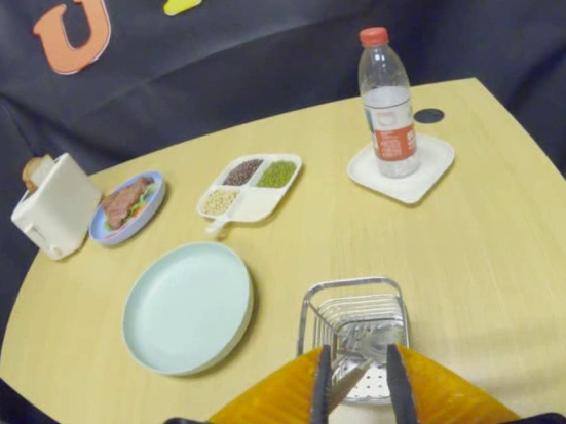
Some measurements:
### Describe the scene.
A light wooden table holds a toaster, a plate of meat, a divided dish of beans or grains, an empty pale-green plate, a metal basket and a bottle standing on a white square dish. Dark fabric hangs behind the table, with an orange letter-like shape on it. Orange gripper fingers reach in over the basket.

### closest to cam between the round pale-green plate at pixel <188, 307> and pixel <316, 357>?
pixel <316, 357>

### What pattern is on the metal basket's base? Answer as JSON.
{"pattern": "small round holes"}

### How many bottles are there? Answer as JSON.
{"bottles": 1}

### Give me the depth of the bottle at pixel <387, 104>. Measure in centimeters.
35.5 cm

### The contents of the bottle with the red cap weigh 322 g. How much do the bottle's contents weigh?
The bottle's contents weigh 322 g.

